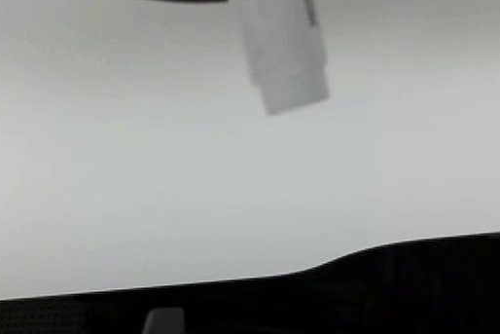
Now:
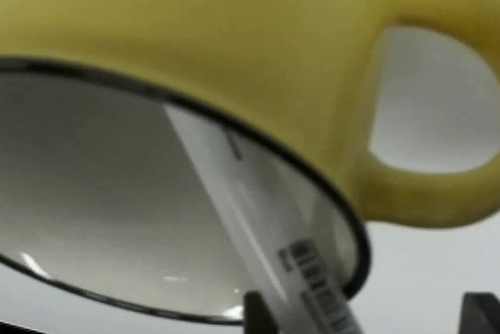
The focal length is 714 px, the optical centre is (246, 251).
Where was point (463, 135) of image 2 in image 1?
out of view
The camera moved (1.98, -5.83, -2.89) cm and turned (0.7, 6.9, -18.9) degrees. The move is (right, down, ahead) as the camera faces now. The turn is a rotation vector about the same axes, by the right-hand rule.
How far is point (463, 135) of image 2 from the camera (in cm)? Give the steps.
Match in image 1: out of view, so can't triangulate
Depth ≈ 22.4 cm
